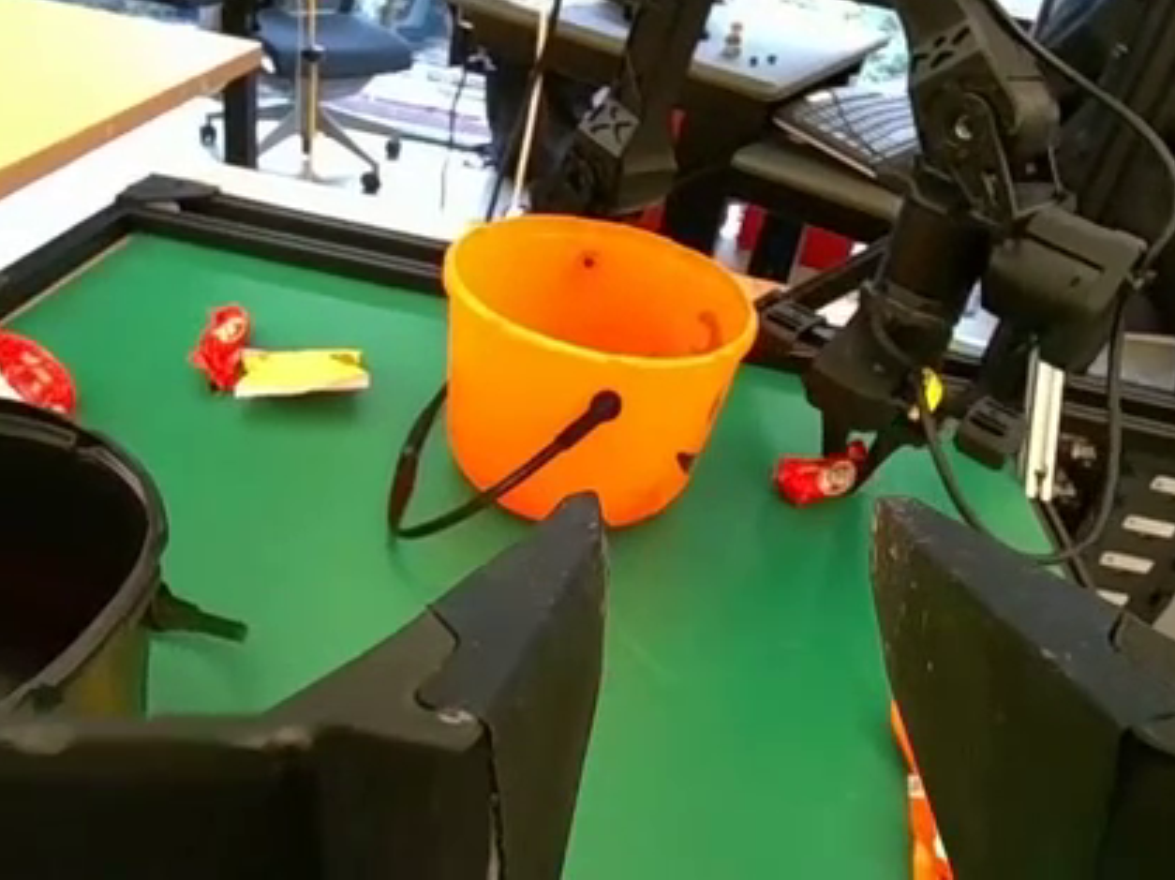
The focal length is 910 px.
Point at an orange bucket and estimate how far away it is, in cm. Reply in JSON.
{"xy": [594, 313], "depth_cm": 62.0}
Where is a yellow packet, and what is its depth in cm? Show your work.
Position in the image: (288, 372)
Opposite edges: (243, 373), (366, 373)
Apparent size = 366 − 243 = 123 px
Actual size ≈ 7.5 cm
Depth = focal length × actual size / apparent size = 910 × 7.5 / 123 = 55.5 cm
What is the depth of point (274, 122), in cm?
274.2
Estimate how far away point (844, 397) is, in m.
0.545
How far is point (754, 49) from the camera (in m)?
1.143
